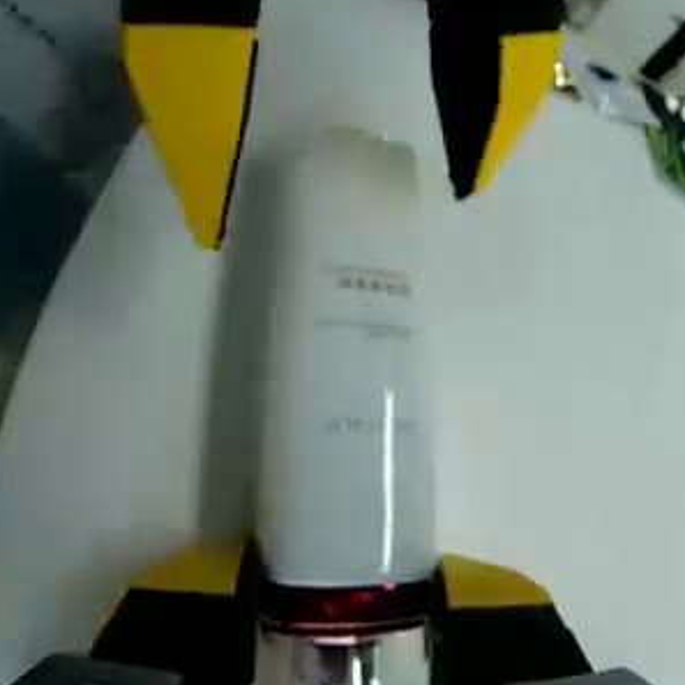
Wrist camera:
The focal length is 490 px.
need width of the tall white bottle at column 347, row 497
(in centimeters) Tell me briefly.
The width across the tall white bottle at column 347, row 497 works out to 3.5 cm.

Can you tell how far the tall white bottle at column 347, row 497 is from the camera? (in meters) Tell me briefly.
The depth of the tall white bottle at column 347, row 497 is 0.095 m.

